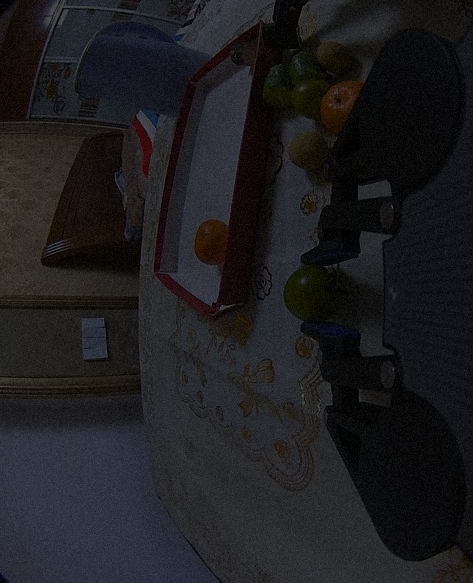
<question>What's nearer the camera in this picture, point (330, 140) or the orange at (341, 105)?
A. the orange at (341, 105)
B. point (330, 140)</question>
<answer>A</answer>
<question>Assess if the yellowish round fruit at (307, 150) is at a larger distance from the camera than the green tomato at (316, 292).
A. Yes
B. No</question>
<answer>A</answer>
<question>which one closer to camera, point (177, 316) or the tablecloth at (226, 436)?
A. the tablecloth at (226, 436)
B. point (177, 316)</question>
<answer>A</answer>
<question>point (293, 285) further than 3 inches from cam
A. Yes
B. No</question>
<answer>A</answer>
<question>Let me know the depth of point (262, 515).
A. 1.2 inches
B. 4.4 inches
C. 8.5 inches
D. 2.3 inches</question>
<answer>C</answer>
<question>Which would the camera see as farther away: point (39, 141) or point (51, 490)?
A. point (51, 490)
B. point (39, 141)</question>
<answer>B</answer>
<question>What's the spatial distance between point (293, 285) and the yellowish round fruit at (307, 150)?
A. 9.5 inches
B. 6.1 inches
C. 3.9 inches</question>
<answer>C</answer>
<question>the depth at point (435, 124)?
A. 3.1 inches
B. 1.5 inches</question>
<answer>B</answer>
